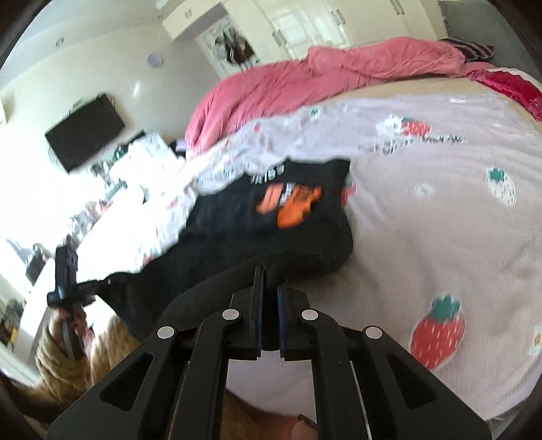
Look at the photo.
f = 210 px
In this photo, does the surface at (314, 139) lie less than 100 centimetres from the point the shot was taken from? Yep.
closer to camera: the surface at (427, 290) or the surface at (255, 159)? The surface at (427, 290).
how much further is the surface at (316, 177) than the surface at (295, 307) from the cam 30.2 centimetres.
